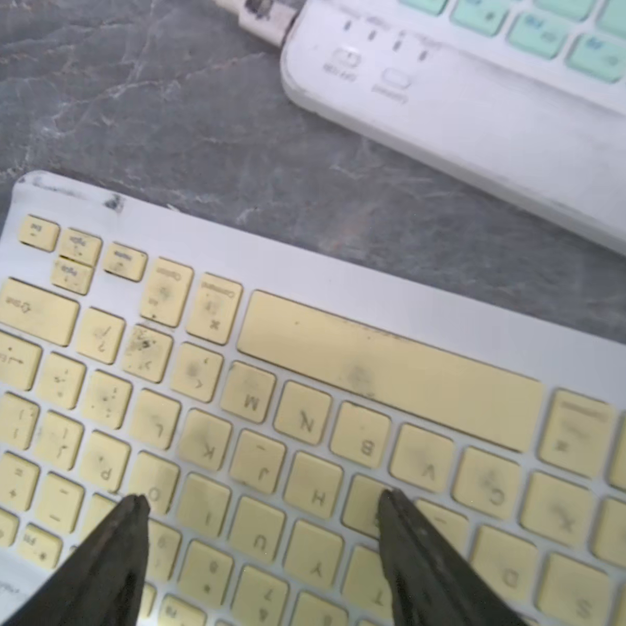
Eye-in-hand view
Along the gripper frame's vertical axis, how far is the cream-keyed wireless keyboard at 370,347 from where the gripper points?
3.5 cm up
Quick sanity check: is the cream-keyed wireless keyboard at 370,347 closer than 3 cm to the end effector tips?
no
